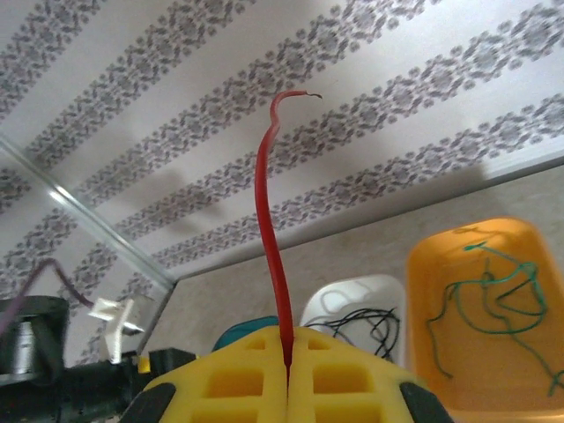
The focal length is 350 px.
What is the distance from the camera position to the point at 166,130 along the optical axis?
2.262 feet

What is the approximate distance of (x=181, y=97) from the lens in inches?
24.85

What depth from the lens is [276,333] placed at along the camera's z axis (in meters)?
0.085

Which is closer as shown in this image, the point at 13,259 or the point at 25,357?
the point at 25,357

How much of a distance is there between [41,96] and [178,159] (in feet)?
0.973

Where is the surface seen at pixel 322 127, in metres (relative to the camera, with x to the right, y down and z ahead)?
(0.072, -0.155, 0.610)

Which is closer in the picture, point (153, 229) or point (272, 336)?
point (272, 336)

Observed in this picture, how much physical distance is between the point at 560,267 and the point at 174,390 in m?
0.518

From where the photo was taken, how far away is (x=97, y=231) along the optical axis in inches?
36.32

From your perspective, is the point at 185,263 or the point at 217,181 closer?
the point at 217,181

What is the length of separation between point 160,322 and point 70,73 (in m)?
0.615

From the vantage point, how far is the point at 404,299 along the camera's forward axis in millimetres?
449

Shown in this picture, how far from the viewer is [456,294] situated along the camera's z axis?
1.570ft

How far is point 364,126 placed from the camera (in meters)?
0.591

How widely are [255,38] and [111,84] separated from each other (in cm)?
30.1

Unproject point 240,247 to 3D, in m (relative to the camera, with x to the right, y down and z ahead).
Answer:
(-0.108, 0.081, 0.888)

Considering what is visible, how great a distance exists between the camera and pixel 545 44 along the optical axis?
1.485ft

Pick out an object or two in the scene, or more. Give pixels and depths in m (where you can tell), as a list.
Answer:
- green cable (480, 304)
- held red cable (263, 203)
- orange tray (423, 264): 0.501 m
